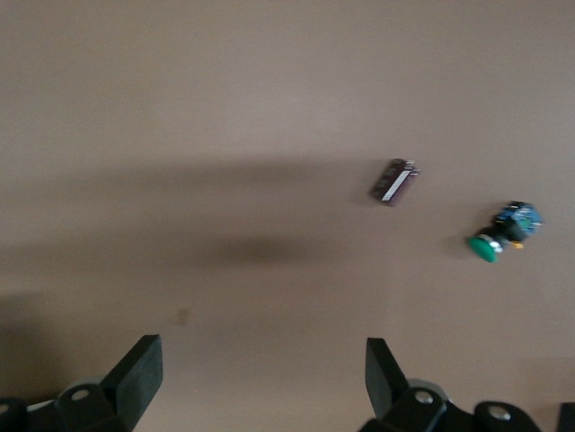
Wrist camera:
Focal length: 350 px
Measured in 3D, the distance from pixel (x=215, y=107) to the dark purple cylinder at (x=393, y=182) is 22.0 centimetres.
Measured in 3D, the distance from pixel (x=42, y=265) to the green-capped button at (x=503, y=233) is 56.4 centimetres.
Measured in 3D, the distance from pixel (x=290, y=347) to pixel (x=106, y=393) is 37.3 centimetres.
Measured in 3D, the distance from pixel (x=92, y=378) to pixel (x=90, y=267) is 15.7 centimetres.
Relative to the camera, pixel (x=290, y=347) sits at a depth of 46.2 centimetres.
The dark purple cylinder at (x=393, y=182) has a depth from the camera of 39.9 centimetres.
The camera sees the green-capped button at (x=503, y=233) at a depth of 41.8 centimetres.
